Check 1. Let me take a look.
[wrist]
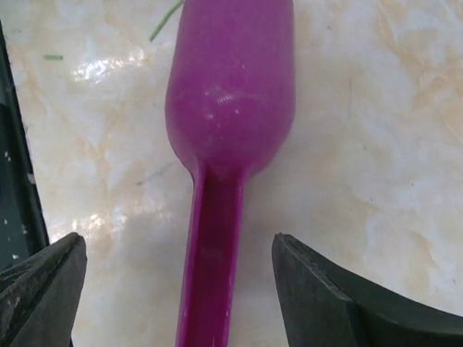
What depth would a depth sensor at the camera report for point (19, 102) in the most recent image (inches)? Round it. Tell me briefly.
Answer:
8 inches from the camera.
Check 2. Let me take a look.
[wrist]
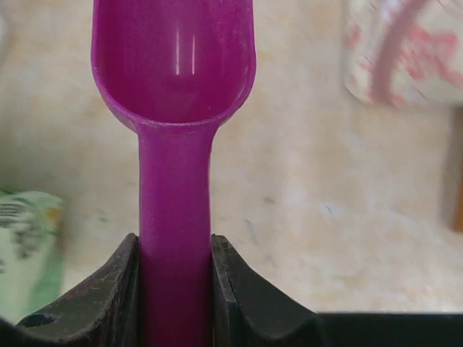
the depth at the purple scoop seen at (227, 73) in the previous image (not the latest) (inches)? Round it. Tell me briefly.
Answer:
About 6 inches.
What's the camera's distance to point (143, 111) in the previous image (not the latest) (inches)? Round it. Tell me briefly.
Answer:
About 8 inches.
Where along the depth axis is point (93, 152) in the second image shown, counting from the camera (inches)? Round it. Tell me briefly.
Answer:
Roughly 16 inches.
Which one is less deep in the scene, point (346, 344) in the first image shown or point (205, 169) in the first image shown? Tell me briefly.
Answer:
Looks like point (346, 344) in the first image shown.
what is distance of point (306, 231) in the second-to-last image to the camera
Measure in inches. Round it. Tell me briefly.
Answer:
Roughly 8 inches.
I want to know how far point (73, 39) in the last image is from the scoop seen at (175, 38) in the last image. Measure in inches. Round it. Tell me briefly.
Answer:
Estimated: 13 inches.
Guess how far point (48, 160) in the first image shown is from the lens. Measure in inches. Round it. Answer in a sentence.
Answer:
It's 8 inches away.
